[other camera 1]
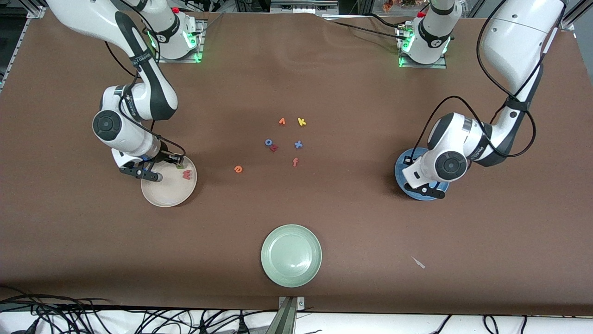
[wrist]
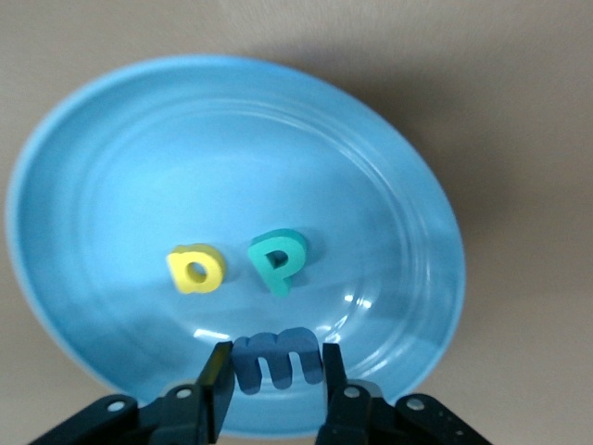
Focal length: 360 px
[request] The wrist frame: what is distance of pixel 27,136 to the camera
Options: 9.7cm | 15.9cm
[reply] 15.9cm
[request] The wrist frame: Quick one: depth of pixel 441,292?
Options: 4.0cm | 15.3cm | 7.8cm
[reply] 15.3cm
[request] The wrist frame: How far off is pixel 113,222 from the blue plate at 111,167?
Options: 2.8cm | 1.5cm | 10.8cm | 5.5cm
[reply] 2.8cm
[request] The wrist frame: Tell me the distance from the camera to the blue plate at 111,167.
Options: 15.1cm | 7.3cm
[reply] 15.1cm
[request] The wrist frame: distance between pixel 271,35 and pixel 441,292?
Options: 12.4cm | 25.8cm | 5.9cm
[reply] 12.4cm
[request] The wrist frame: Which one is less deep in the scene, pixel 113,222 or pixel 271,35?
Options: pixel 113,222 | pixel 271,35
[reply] pixel 271,35
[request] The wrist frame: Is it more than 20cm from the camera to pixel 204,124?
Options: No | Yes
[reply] No
